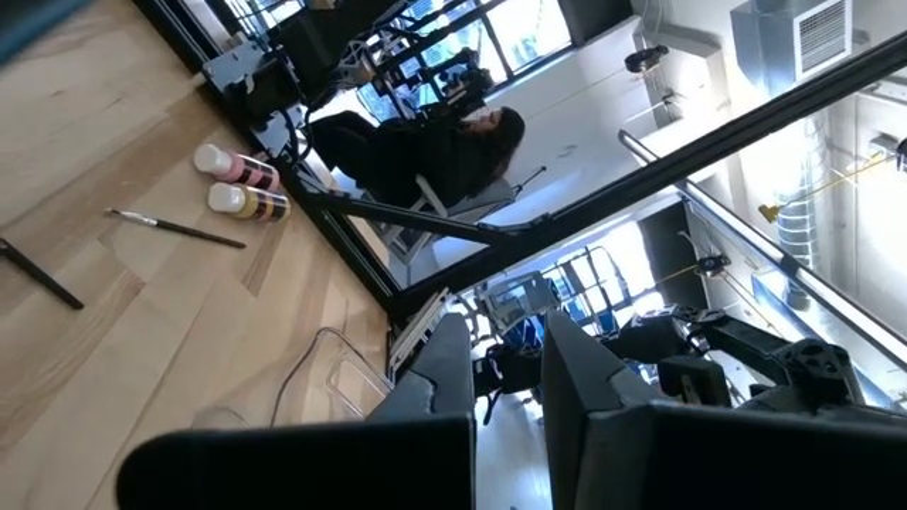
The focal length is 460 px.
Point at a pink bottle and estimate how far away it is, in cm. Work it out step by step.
Pixel: (231, 167)
Opposite edges: (194, 155), (279, 184)
Size in pixels = √((279 − 194)² + (184 − 155)²) = 90 px
True size ≈ 9.6 cm
Distance = focal length × true size / size in pixels = 460 × 9.6 / 90 = 49.1 cm
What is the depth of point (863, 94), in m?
2.60
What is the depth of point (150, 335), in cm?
31.3
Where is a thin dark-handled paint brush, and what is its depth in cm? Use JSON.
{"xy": [131, 217], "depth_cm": 34.4}
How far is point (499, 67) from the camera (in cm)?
436.1
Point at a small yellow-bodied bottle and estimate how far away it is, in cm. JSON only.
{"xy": [237, 200], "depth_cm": 44.4}
